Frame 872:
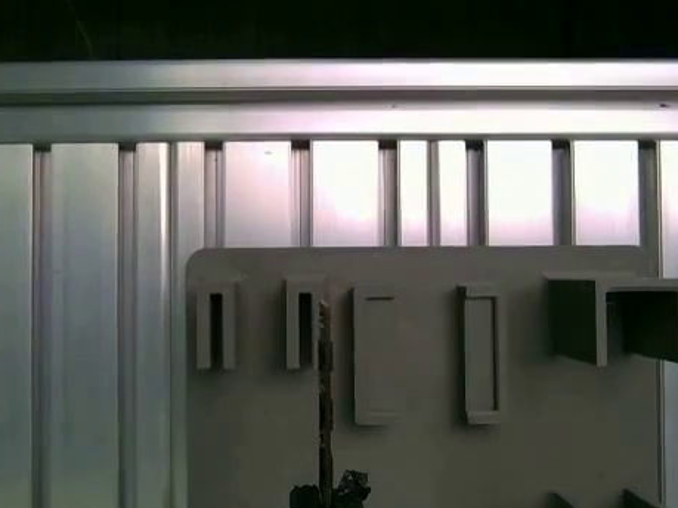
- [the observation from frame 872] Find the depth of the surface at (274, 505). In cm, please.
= 25.4
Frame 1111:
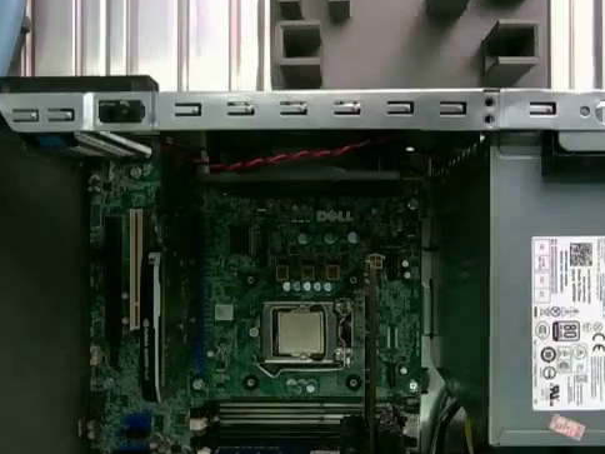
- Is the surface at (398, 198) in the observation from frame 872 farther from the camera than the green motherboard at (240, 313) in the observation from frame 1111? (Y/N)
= N
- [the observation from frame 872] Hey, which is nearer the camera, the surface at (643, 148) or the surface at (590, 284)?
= surface at (590, 284)
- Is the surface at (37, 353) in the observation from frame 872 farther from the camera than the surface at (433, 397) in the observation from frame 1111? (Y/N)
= N
